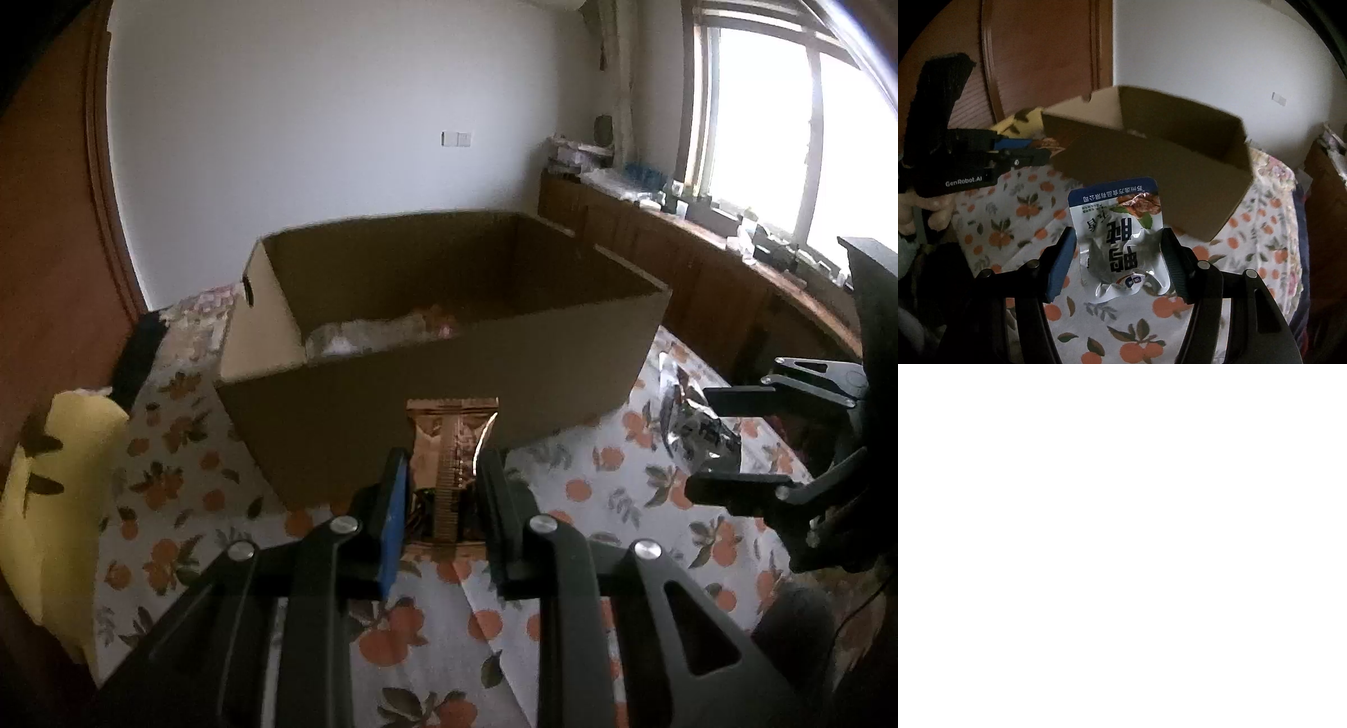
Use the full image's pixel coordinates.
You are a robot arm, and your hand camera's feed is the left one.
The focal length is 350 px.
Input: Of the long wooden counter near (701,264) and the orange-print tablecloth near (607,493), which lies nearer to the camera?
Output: The orange-print tablecloth.
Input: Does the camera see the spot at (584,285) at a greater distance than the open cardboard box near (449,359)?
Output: Yes.
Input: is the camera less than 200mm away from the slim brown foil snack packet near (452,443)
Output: Yes.
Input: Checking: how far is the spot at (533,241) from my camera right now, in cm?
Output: 37.6cm.
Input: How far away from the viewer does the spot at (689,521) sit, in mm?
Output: 202mm.
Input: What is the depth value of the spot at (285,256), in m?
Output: 0.317m.
